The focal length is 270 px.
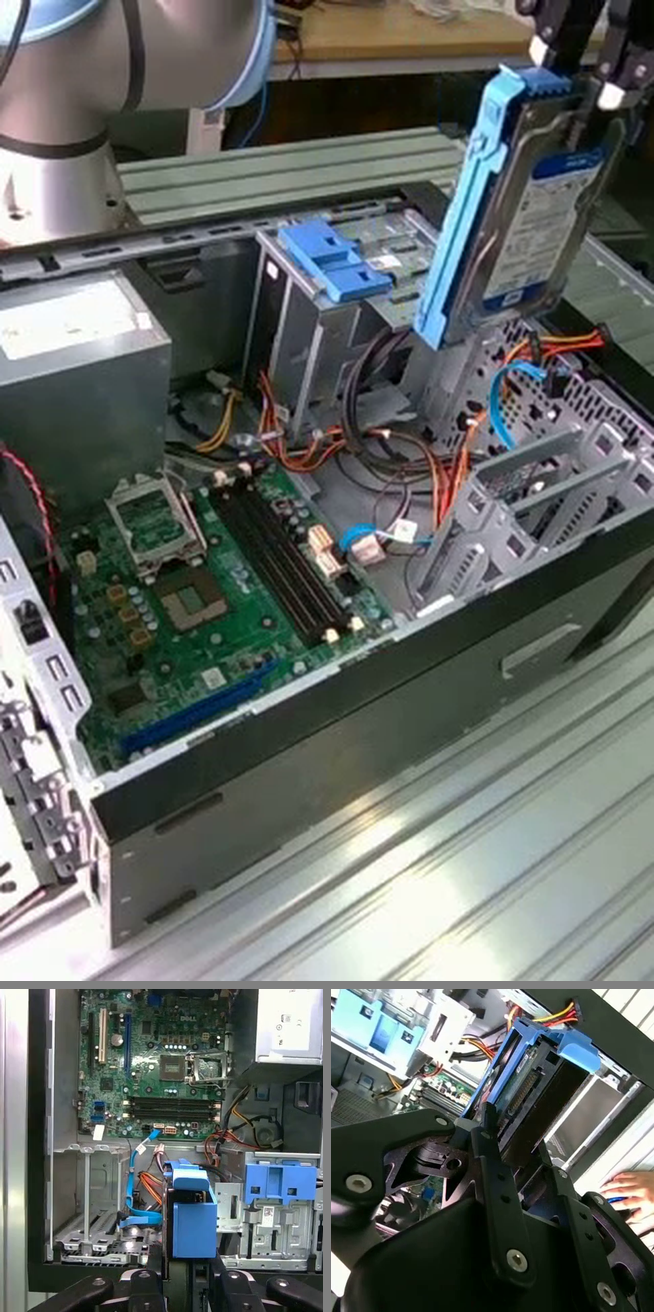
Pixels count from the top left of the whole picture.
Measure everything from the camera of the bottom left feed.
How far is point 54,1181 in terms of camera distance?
367 mm

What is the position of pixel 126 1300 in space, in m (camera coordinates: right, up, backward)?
(-0.013, -0.057, -0.100)

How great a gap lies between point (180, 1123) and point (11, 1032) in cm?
33.6

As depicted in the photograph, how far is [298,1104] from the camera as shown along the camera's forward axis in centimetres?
31.0

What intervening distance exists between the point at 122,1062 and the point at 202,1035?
139 millimetres

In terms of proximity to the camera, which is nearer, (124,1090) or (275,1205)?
(275,1205)

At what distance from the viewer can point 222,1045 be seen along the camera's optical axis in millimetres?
439

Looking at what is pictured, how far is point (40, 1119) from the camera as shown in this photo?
30.0cm

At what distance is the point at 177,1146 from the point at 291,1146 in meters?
0.182

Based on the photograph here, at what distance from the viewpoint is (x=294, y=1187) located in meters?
0.299

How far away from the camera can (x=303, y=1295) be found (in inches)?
3.68

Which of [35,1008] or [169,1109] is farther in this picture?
[169,1109]

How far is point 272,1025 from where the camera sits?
0.304 meters

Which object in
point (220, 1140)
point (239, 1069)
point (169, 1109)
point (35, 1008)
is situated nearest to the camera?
point (35, 1008)

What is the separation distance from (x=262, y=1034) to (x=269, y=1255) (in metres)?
0.260

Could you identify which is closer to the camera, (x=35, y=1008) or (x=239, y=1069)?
(x=35, y=1008)

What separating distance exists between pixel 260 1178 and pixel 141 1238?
0.200m

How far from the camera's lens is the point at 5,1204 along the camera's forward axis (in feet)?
1.588

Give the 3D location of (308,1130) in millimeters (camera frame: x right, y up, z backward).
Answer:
(192, 26, -344)

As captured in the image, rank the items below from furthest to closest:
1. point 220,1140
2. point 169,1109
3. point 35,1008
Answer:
point 169,1109
point 220,1140
point 35,1008

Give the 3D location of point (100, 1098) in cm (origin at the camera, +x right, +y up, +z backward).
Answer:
(-10.3, 8.6, -44.9)

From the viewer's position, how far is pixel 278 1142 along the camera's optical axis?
44.1 centimetres

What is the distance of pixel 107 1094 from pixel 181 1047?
144mm
